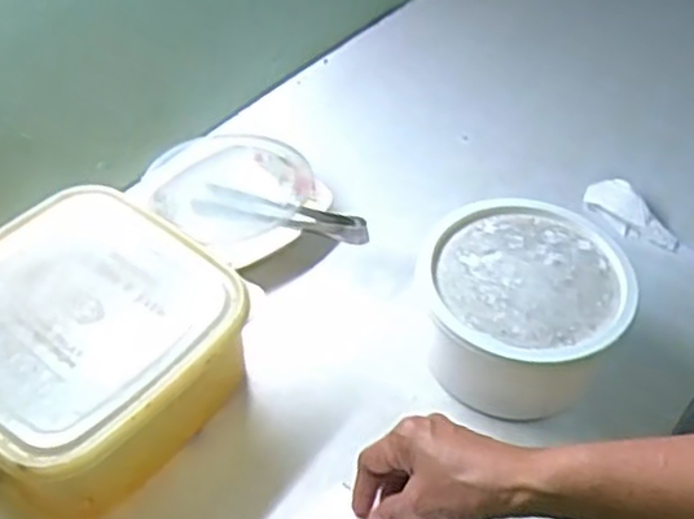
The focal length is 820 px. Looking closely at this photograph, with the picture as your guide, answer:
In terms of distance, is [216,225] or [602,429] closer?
[602,429]

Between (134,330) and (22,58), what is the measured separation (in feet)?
0.94

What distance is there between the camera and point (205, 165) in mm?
831

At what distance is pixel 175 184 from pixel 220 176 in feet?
0.15

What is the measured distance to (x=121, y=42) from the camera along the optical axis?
2.779 ft

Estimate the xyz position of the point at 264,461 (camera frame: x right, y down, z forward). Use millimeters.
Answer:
(-64, 158, 648)

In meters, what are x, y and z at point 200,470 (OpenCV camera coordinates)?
(-0.115, 0.165, 0.647)

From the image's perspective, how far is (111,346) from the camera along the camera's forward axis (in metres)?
0.60

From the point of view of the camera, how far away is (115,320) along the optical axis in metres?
0.61

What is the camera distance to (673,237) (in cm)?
77.3

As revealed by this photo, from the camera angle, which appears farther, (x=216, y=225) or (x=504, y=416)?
(x=216, y=225)

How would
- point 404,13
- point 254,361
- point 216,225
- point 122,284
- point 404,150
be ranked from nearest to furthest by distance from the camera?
point 122,284, point 254,361, point 216,225, point 404,150, point 404,13

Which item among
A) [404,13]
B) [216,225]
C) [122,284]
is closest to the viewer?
[122,284]

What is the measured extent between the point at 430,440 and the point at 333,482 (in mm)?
139

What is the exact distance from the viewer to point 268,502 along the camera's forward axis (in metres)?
0.63

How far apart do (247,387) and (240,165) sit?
0.25 meters

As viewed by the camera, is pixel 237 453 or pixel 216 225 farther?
pixel 216 225

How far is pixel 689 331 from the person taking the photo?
0.71 metres

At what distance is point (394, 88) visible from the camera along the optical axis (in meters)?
1.00

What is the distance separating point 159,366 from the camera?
0.58 meters

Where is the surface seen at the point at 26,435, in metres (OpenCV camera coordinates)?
(-0.209, 0.115, 0.539)

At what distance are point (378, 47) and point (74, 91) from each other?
392 millimetres

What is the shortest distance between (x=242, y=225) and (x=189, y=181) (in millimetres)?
86
